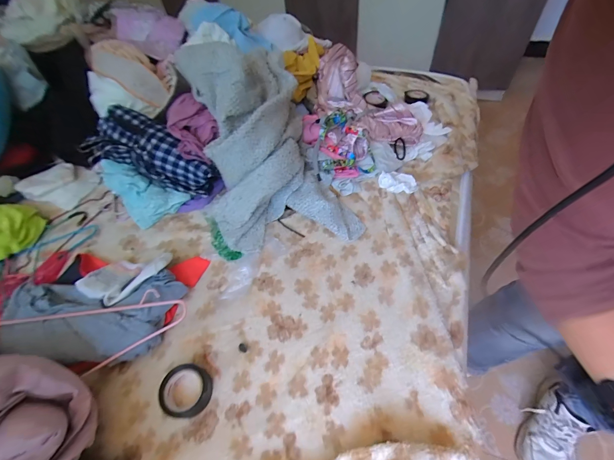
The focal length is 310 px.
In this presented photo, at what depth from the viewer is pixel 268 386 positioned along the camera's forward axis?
0.454m

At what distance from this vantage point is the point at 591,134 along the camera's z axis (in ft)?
0.668

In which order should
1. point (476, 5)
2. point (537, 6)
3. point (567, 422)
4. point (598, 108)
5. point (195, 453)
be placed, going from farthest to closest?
point (476, 5)
point (537, 6)
point (567, 422)
point (195, 453)
point (598, 108)

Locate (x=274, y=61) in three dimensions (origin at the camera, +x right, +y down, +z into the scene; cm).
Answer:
(-7.1, -37.1, 67.8)

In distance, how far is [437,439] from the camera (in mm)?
398

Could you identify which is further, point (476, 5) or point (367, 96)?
point (476, 5)

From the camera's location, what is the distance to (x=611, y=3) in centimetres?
17.3

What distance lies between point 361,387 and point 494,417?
1.999 feet

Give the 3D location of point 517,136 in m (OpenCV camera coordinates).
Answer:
(1.061, -0.472, 1.553)

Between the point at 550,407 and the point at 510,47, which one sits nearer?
the point at 550,407

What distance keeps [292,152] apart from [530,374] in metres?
0.871

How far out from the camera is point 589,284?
27.8 cm

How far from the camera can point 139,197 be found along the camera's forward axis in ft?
2.133

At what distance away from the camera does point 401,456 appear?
361 mm

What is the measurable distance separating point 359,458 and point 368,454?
1.2 cm

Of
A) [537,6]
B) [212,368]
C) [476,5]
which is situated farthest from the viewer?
[476,5]

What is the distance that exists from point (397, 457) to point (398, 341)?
154 mm

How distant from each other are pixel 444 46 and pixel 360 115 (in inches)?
44.72

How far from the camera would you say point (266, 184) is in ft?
1.855

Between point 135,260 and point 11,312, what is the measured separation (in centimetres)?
19.1

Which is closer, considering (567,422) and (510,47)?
(567,422)

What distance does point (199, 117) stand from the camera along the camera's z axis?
0.613m

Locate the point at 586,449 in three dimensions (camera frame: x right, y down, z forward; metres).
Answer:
(0.688, 0.540, 0.759)
